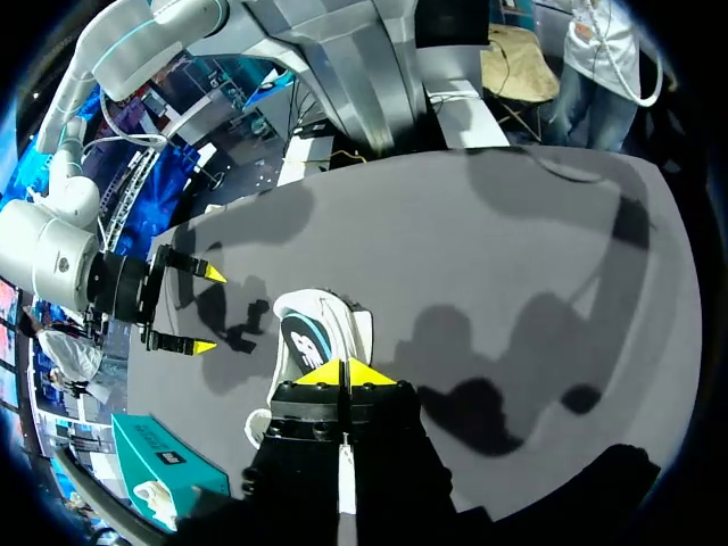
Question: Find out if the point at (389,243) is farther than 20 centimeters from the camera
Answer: yes

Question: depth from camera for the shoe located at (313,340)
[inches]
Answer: Looks like 8.9 inches.

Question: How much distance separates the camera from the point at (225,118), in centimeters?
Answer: Estimated at 249.8 centimeters.

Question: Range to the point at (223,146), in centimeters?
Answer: About 248.2 centimeters.

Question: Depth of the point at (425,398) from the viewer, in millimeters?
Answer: The depth is 254 millimeters.

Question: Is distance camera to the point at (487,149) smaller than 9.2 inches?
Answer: no

